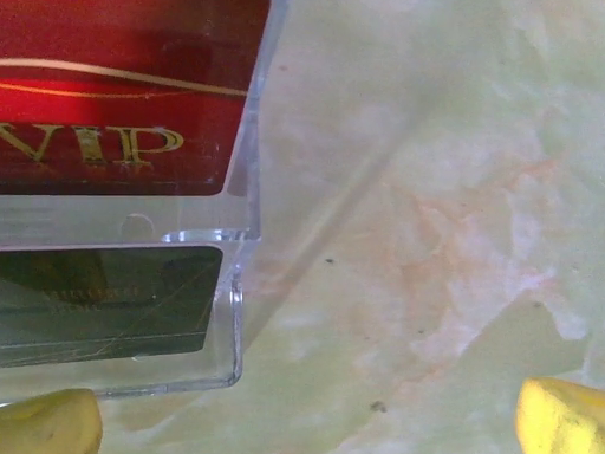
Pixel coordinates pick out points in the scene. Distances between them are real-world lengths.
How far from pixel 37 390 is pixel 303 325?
0.06 meters

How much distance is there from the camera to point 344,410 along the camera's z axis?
0.12 m

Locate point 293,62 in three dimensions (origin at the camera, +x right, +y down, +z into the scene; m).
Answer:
(-0.003, -0.049, 0.135)

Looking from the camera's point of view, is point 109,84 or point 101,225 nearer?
point 109,84

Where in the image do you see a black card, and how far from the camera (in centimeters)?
[65,297], 7.4 centimeters

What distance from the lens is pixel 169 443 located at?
109 mm

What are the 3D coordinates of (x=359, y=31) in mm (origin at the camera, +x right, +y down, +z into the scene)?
(18, -61, 143)

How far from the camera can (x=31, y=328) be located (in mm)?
81

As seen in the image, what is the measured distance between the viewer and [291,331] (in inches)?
4.81

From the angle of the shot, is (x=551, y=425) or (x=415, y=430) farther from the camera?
(x=415, y=430)

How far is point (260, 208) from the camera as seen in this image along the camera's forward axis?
0.12 metres

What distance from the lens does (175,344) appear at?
0.10 m

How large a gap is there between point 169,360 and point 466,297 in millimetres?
87

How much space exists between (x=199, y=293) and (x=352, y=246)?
2.41 inches

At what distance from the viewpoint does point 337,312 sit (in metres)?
0.13

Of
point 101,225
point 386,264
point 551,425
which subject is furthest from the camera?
point 386,264

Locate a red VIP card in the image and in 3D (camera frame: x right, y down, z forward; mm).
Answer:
(83,96), at (-28, -17, 59)

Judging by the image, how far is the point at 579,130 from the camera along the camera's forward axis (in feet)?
0.54

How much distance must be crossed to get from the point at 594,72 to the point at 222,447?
0.591ft
